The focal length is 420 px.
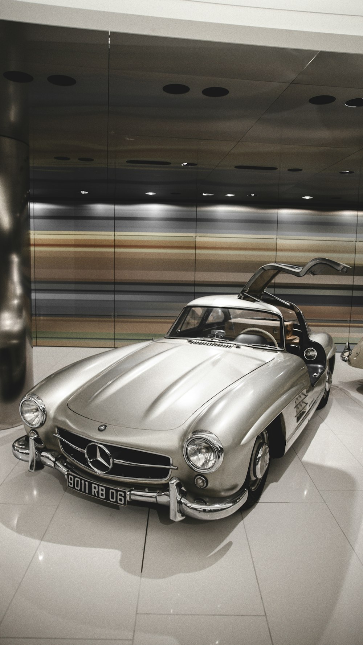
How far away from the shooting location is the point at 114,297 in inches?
348

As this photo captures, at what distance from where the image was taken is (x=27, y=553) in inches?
94.1

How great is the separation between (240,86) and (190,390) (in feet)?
7.98

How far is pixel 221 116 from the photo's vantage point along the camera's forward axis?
4.00m

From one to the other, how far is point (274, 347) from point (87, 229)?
6081mm

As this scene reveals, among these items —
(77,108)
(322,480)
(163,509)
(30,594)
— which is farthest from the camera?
(77,108)

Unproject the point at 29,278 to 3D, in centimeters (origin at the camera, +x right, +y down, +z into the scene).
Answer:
(-166, -48, 455)

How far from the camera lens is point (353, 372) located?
7.14 m

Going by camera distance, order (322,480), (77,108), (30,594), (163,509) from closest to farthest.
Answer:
(30,594)
(163,509)
(322,480)
(77,108)

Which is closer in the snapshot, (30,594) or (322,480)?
(30,594)

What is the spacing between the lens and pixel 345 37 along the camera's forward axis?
2832mm

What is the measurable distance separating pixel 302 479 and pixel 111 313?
6.26 meters

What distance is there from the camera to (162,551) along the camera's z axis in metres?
2.43

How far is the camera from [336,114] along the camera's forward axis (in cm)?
391

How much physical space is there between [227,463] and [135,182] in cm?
606

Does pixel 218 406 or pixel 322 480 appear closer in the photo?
pixel 218 406

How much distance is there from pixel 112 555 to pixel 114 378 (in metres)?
1.24

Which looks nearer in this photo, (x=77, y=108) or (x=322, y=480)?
(x=322, y=480)

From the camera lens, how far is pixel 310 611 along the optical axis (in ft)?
6.59

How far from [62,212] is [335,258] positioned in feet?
19.6

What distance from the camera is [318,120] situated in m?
4.09

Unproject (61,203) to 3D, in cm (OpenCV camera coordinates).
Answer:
(-248, -248, 862)

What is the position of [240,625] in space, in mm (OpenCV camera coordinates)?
(274, 1399, 1916)
